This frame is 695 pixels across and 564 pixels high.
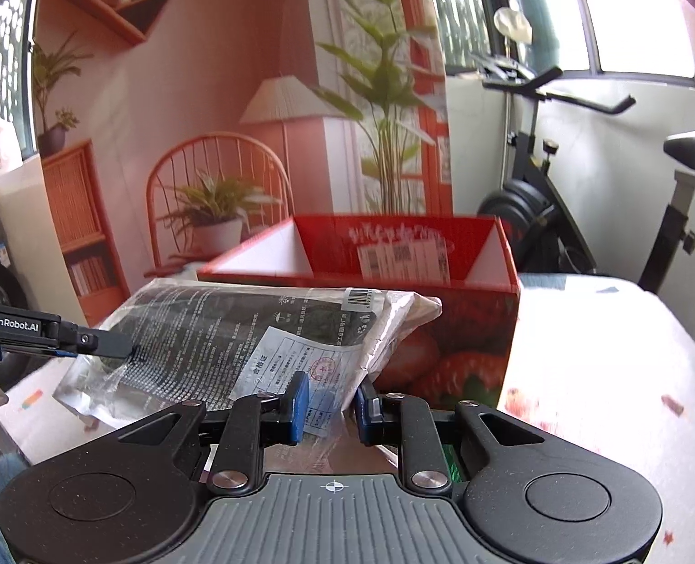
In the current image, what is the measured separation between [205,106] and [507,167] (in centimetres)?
124.3

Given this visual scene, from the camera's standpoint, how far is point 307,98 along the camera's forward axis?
0.827 meters

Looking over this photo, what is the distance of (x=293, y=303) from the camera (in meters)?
0.180

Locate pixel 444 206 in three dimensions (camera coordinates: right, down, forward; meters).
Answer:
(0.310, -0.242, 1.040)

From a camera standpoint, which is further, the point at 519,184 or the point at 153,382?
the point at 519,184

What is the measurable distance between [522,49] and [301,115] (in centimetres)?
128.1

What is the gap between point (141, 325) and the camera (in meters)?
0.202

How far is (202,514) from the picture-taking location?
44 millimetres

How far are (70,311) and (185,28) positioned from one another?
944mm

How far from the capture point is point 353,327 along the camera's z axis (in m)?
0.163

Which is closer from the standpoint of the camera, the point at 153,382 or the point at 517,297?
the point at 153,382

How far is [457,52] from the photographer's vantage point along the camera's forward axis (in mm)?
1384

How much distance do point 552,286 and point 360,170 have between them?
62.1 centimetres

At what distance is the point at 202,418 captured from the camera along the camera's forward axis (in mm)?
81

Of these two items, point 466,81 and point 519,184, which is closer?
point 519,184

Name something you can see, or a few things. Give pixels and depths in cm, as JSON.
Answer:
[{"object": "box", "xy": [460, 319], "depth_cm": 25.2}, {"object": "table", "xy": [597, 347], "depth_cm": 34.4}]

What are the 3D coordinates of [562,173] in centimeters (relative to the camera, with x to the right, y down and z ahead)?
(86.4, -44.7, 111.7)

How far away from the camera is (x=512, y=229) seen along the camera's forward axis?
1.113 m
